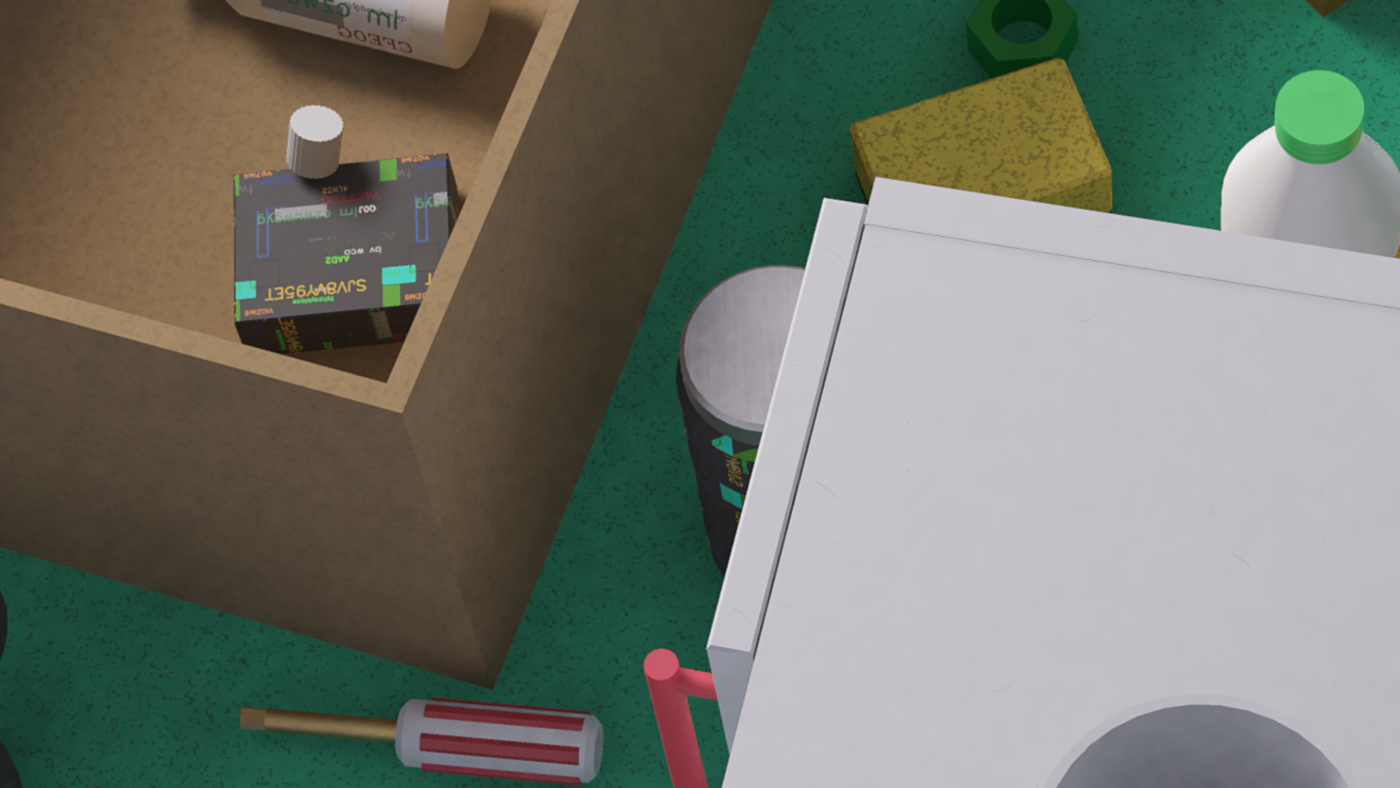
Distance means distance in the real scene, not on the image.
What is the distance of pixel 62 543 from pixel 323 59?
0.244m

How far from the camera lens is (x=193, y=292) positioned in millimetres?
1651

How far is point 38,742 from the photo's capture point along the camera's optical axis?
156.5 centimetres

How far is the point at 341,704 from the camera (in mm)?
1561

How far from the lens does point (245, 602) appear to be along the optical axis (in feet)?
5.142

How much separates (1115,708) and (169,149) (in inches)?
24.35

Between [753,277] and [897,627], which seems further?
[753,277]

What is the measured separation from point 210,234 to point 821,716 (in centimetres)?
53.4

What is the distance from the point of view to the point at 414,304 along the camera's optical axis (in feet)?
5.269

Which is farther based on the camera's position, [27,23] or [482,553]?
[27,23]

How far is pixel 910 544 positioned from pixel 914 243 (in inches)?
4.09

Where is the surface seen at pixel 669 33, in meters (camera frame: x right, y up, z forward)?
(-0.011, 0.136, 1.559)

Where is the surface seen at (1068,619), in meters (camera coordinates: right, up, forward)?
(0.108, -0.066, 1.216)

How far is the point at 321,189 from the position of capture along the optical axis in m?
1.635

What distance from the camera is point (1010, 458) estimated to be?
124.3 centimetres

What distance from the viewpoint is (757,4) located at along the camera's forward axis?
167.4 centimetres

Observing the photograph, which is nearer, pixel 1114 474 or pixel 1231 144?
pixel 1114 474
